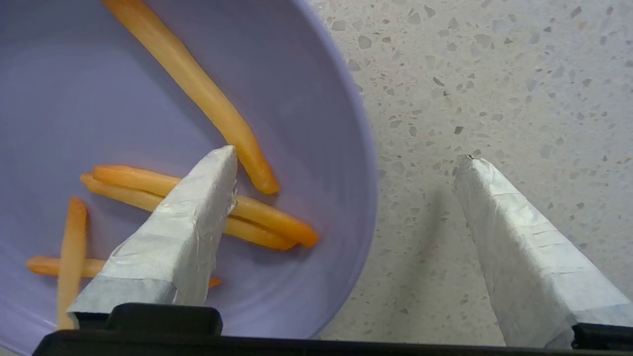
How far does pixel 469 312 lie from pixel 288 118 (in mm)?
131

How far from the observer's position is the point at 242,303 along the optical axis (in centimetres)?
16.1

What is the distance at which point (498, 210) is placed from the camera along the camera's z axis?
0.306ft

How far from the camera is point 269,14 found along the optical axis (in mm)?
115

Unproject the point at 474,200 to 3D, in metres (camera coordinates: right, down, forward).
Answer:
(0.053, 0.007, 0.107)

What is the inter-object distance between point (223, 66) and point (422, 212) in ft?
0.339

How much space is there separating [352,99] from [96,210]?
13.3 cm

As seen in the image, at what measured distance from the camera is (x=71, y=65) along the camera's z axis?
12.9 cm

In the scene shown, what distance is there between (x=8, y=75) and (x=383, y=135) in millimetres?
156

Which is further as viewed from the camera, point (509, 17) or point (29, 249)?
point (29, 249)

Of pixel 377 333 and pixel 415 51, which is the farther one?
pixel 377 333

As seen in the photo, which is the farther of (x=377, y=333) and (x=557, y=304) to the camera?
(x=377, y=333)

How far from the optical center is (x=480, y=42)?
0.370 ft

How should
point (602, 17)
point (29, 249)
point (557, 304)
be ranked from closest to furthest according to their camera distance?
1. point (557, 304)
2. point (602, 17)
3. point (29, 249)

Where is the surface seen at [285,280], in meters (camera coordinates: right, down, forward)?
(-0.016, 0.049, 0.155)

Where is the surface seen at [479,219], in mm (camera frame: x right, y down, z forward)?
(53, 13, 104)

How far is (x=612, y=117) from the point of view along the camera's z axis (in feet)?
0.397

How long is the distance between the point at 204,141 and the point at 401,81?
0.282ft

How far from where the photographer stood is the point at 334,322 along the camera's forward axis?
0.544ft

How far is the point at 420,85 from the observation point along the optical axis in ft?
0.389

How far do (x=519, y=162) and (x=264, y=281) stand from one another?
0.127 meters

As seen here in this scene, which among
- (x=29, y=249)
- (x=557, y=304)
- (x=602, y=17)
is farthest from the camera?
(x=29, y=249)

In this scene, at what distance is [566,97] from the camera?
0.119m
